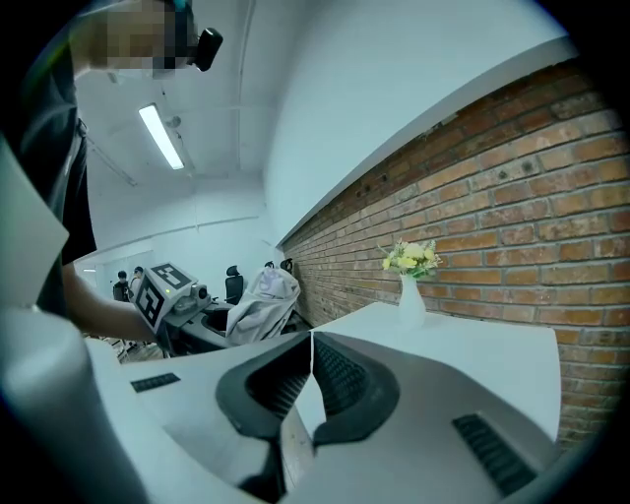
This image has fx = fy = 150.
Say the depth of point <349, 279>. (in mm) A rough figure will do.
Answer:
1012 mm
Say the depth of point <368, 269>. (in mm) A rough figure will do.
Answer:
827 mm
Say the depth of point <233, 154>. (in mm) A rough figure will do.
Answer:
2132 mm
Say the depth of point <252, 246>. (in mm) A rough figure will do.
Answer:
2569 mm
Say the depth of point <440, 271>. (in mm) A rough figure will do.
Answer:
460 mm
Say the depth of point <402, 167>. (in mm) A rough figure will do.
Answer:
520 mm
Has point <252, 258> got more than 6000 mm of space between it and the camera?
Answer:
No
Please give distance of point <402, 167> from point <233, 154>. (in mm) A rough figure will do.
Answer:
2791 mm
